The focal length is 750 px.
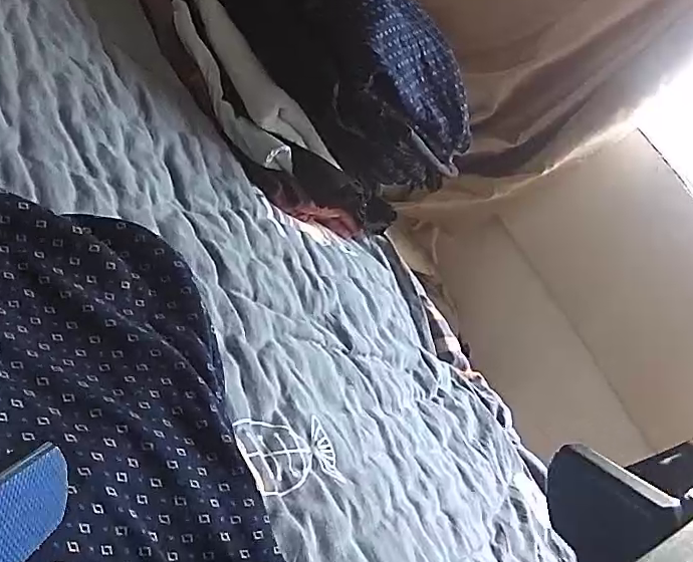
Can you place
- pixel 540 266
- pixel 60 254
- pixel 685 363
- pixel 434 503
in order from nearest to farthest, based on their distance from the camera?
pixel 60 254, pixel 434 503, pixel 685 363, pixel 540 266

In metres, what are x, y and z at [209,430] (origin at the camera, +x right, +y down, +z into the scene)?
(-0.065, 0.071, 0.348)

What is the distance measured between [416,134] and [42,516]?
0.750m

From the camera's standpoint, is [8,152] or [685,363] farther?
[685,363]

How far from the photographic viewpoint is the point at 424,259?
5.491 ft

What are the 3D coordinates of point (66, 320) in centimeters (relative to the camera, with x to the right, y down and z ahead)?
(-13.1, 1.9, 33.5)

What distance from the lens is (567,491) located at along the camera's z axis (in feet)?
0.435

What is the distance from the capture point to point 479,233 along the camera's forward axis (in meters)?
1.705

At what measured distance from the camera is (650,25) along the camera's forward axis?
149.8cm

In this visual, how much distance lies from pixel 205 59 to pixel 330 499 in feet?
1.703

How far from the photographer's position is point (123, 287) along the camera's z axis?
38.7cm

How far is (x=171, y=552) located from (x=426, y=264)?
1.411 meters

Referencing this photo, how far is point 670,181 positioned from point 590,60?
0.319 meters

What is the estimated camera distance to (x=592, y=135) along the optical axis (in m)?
1.500

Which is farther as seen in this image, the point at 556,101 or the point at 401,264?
the point at 556,101

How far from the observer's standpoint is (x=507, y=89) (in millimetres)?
1630

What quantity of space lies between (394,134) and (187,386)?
1.587ft

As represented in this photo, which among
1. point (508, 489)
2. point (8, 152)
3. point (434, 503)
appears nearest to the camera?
point (8, 152)

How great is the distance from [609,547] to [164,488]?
226 mm

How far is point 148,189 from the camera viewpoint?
56.7 cm

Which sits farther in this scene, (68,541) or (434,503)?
(434,503)

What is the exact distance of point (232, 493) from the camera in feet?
1.086

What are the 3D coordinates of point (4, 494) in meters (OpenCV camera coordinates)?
(-0.054, 0.034, 0.108)
